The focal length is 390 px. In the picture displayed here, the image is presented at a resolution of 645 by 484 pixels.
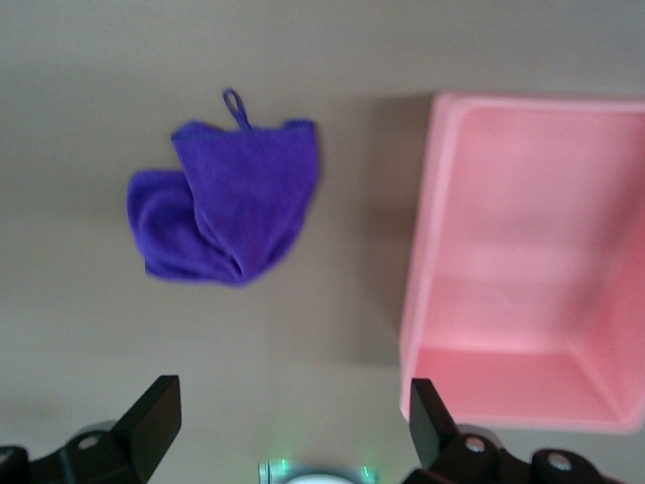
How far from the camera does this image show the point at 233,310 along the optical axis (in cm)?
47.2

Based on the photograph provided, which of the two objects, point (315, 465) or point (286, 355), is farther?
point (315, 465)

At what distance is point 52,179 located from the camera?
1.302ft

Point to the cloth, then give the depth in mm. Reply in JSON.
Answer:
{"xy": [227, 202], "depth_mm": 374}

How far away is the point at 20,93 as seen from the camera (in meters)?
0.355

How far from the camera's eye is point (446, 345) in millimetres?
480

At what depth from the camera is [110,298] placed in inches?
18.54

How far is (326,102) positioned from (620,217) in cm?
31.5

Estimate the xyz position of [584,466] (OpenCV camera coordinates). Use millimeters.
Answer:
(63, 54, 94)

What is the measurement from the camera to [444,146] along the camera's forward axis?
0.916ft

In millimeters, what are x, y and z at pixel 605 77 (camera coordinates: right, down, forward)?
(238, -141, 328)

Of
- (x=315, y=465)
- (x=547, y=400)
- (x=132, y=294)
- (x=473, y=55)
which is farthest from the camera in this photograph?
(x=315, y=465)

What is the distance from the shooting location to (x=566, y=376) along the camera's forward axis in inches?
17.67

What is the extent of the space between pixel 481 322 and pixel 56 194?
19.32 inches

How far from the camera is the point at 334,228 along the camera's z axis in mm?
412

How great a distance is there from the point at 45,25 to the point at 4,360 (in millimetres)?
449

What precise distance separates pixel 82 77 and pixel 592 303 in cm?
57.3

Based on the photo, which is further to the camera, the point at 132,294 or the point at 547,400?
the point at 132,294

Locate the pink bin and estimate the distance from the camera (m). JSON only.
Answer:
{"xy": [524, 273], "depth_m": 0.424}
